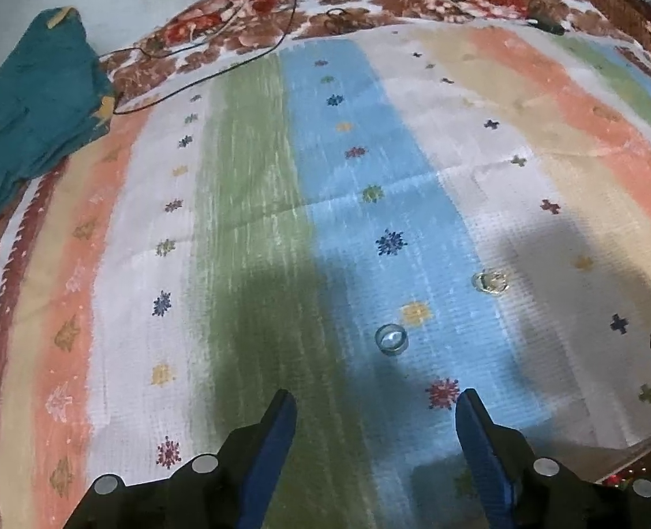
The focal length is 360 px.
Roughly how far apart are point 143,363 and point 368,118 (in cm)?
31.8

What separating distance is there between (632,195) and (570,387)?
221mm

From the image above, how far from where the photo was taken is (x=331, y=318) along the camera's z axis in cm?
23.6

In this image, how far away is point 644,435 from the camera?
0.137m

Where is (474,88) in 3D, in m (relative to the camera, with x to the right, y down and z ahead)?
(0.175, -0.226, 0.375)

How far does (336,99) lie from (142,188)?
24.8cm

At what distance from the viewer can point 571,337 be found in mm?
192

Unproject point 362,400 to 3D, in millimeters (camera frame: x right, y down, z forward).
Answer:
(21, 80, 199)

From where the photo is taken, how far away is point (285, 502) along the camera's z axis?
0.167 meters

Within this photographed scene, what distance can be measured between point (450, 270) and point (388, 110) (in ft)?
0.712

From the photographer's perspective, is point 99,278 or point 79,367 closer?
point 79,367

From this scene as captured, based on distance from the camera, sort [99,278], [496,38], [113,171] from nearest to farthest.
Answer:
[99,278], [113,171], [496,38]

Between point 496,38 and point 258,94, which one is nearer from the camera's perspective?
point 258,94

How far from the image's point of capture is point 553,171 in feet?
0.900

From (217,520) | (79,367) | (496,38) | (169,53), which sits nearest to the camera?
(217,520)

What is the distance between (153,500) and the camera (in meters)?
0.065

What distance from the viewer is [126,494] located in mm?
65

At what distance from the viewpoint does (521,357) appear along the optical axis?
0.194 meters

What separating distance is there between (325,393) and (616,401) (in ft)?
0.637

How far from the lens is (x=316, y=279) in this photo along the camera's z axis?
25.6cm

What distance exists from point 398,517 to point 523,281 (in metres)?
0.178

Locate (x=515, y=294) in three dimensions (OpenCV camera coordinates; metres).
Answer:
(0.130, 0.018, 0.219)
